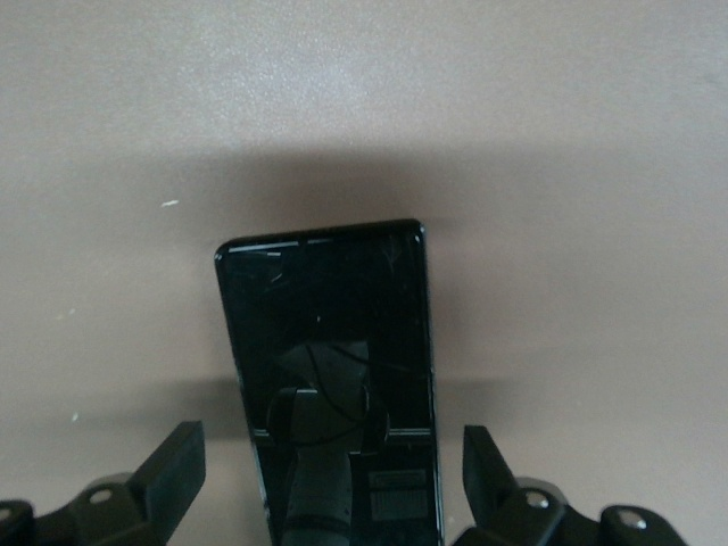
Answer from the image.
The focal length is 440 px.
the phone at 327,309 depth from viewpoint = 150 millimeters
the phone offset left or right of the fingertips = left: 3 millimeters
Up/down to aim the fingers at the phone (camera frame) = up
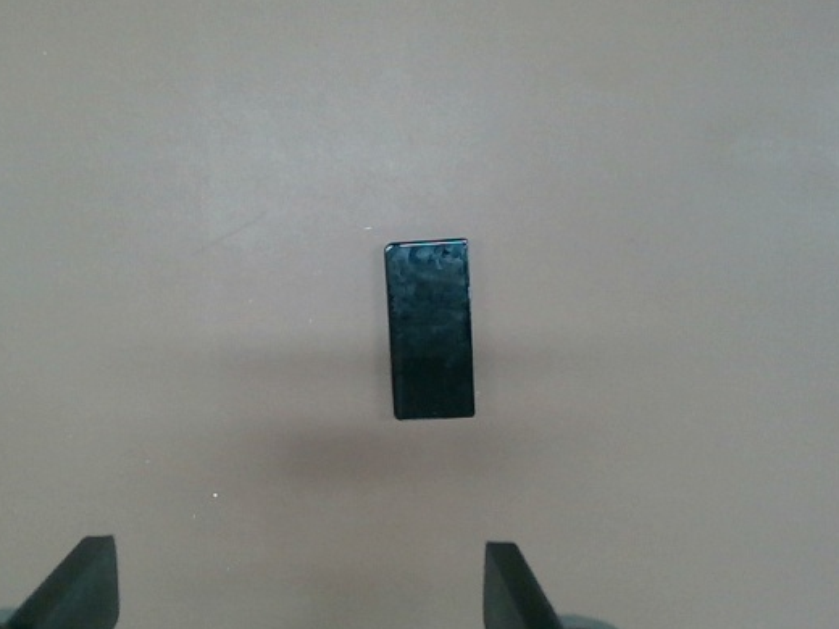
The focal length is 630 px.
the phone at 428,270 depth from viewpoint = 536 millimeters
the phone at 428,270 offset left or right of the fingertips = right: 83 millimeters
Up/down to aim the fingers at the phone at 428,270 (camera frame) = up
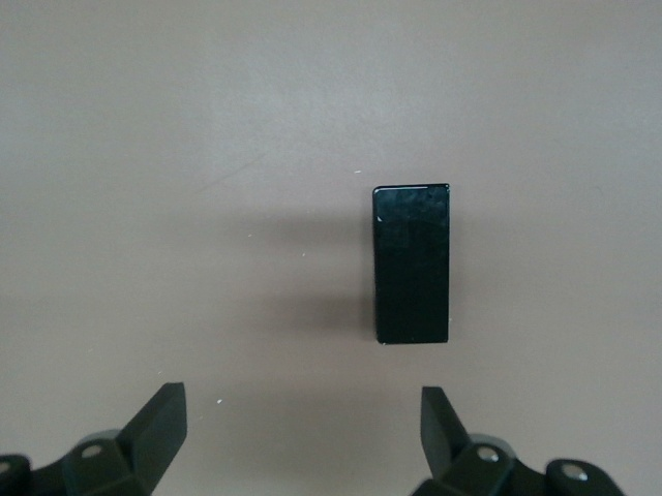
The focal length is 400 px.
the phone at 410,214 depth from viewpoint = 373 millimeters
the phone offset left or right of the fingertips = right: 84 millimeters
Up/down to aim the fingers at the phone (camera frame) = up
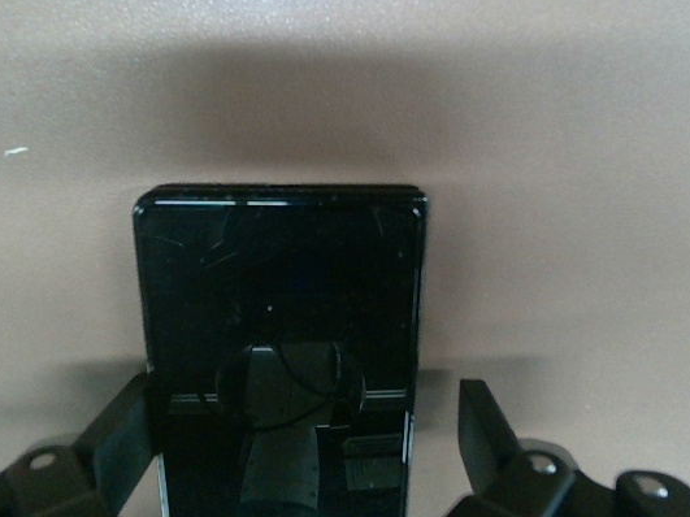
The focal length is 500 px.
the phone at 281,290 depth from viewpoint = 122 millimeters
the phone offset left or right of the fingertips = left: 6 millimeters
Up/down to aim the fingers at the phone (camera frame) = up
